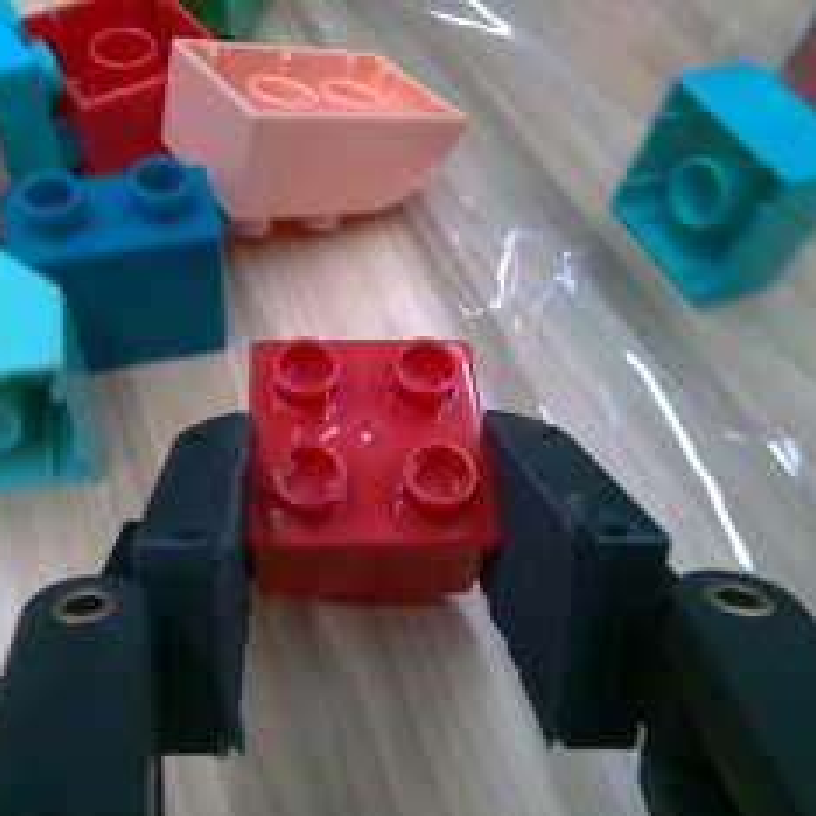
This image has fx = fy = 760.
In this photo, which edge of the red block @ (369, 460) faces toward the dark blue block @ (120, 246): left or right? left
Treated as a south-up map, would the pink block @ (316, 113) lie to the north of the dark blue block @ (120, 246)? no
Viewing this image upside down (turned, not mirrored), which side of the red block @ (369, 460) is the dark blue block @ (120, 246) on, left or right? right
